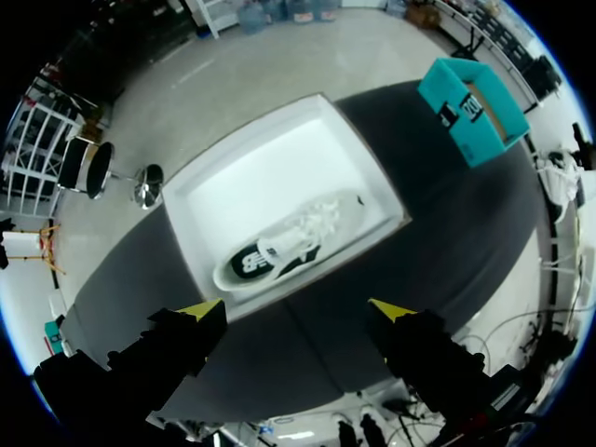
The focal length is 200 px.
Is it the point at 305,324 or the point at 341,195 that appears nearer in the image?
the point at 341,195

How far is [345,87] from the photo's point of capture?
3.756 ft

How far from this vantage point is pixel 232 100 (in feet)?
4.07

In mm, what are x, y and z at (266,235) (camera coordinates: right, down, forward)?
(-50, 11, 319)

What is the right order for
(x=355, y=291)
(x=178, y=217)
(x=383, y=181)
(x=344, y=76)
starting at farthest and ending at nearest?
(x=344, y=76), (x=355, y=291), (x=178, y=217), (x=383, y=181)

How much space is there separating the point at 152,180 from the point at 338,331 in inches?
63.25

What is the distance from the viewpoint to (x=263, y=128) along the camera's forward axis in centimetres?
33.6

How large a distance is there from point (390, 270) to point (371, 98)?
432 mm

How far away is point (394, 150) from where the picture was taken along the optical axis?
1.300 ft

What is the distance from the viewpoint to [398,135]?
0.40 m

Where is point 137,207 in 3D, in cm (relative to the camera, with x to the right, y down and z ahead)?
(-137.1, -18.1, 127.0)

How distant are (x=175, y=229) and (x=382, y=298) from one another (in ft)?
1.46

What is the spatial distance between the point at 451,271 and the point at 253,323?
0.49 metres

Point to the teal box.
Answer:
(470, 108)

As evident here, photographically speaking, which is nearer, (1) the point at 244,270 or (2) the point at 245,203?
(1) the point at 244,270

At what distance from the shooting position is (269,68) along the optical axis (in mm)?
1241

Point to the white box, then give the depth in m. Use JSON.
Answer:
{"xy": [270, 177], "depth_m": 0.406}

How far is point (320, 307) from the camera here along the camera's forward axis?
389 mm

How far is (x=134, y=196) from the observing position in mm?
1196
